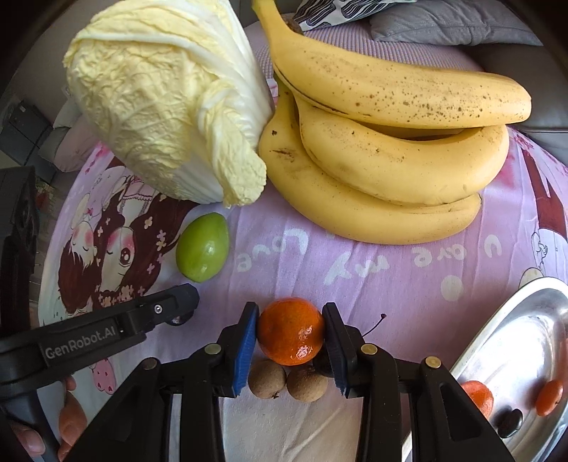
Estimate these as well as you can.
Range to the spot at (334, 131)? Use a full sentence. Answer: The photo places the spot at (334, 131) at a depth of 3.8 inches.
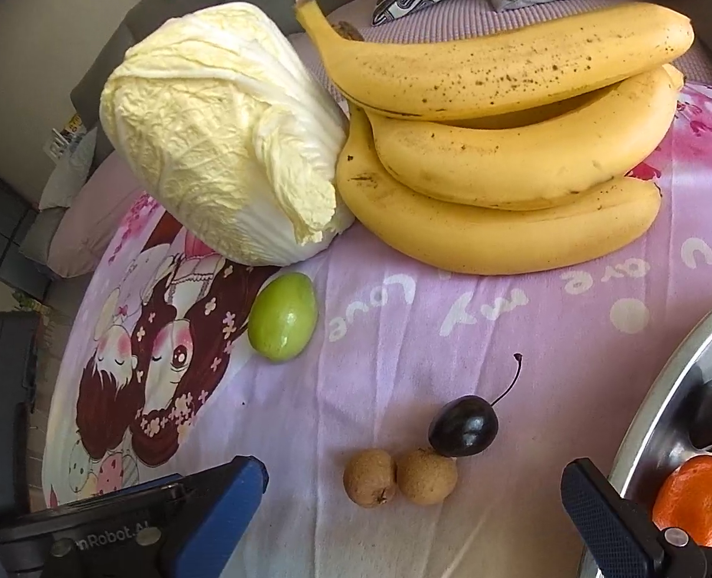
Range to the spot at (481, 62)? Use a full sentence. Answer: The photo places the spot at (481, 62) at a depth of 4.6 inches.
